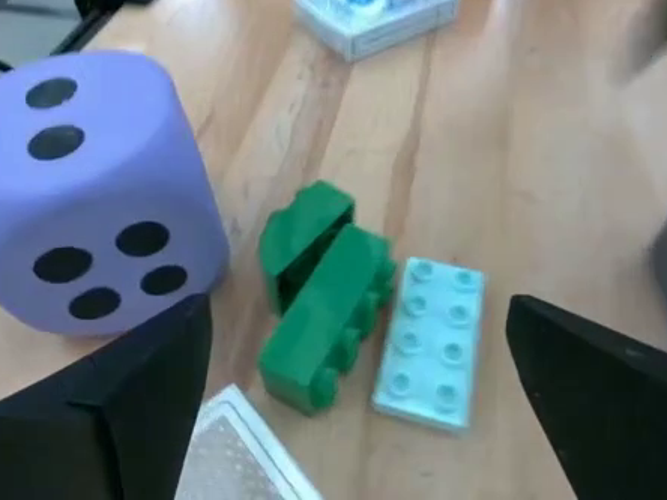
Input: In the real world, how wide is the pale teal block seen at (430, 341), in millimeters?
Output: 33 mm wide.
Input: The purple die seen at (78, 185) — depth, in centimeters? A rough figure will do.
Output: Maybe 14 cm.
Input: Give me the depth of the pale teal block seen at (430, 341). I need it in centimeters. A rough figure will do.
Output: Around 18 cm.
